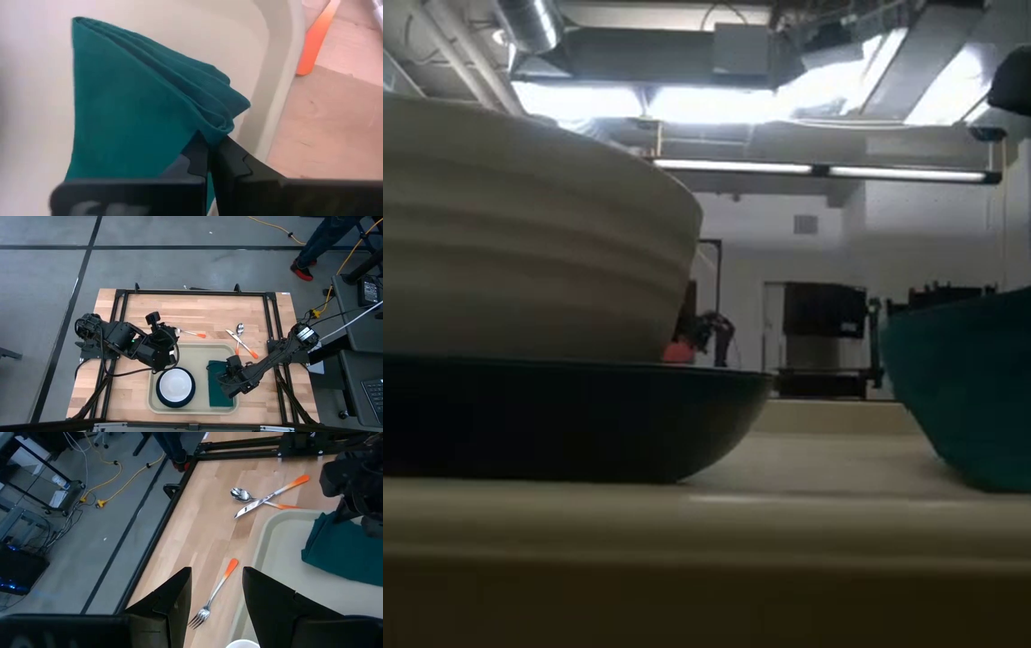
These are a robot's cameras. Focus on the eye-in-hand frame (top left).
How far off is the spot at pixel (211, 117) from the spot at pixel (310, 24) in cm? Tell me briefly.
About 14.5 cm apart.
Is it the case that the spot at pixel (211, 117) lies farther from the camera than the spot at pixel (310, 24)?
no
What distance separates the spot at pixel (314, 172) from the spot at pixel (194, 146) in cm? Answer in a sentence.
The distance is about 13.7 cm.
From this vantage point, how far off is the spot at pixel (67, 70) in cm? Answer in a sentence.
I'd say 18.6 cm.
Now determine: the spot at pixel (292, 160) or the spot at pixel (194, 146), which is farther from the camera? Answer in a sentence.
That's the spot at pixel (292, 160).
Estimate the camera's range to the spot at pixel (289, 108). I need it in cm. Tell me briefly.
Somewhere near 16.7 cm.
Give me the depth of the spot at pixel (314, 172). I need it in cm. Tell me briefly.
16.1 cm.
